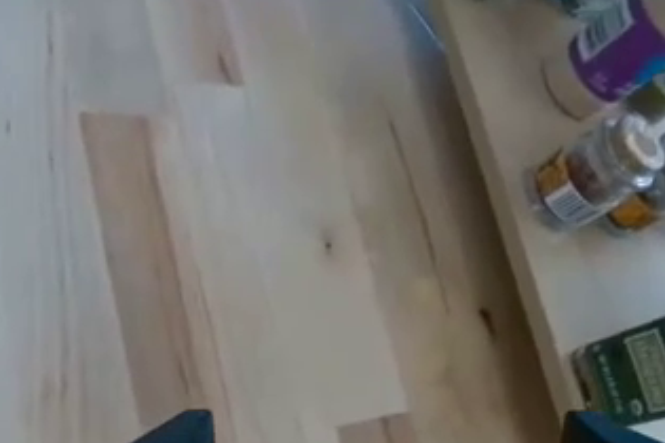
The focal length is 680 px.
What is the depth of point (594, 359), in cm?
32.6
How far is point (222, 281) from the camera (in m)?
0.310
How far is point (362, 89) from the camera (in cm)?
39.4
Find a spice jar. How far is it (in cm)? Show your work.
Location: (613, 161)
Edge pixels: (577, 145), (615, 205)
Span in the image = √((615 - 577)² + (205 - 145)²) = 71 px
Physical span ≈ 3.6 cm
Depth = focal length × physical span / span in the image = 680 × 3.6 / 71 = 34.5 cm
